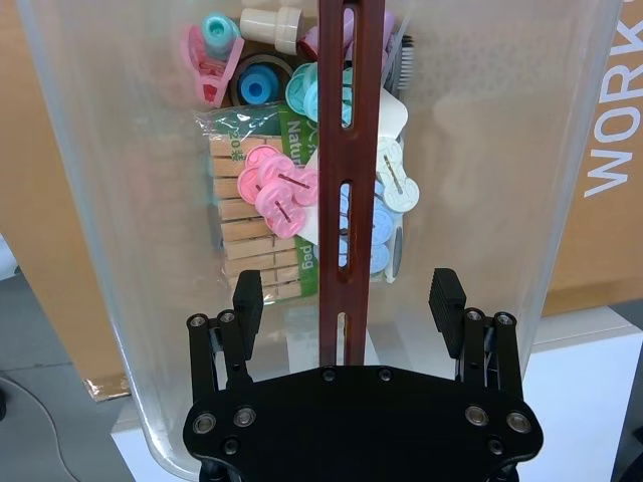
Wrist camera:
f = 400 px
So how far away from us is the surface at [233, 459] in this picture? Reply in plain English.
The distance from the camera to the surface at [233, 459] is 9.9 cm.
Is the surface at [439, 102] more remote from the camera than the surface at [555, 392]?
No.
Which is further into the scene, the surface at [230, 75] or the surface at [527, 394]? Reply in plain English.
Comparing the surface at [230, 75] with the surface at [527, 394], the object at greater depth is the surface at [527, 394].
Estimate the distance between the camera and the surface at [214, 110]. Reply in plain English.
The surface at [214, 110] is at a depth of 27.2 cm.
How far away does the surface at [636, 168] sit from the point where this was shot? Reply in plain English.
The camera depth at the surface at [636, 168] is 33.5 cm.
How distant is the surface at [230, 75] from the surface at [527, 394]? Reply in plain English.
Measured point to point, the surface at [527, 394] and the surface at [230, 75] are 39.3 cm apart.
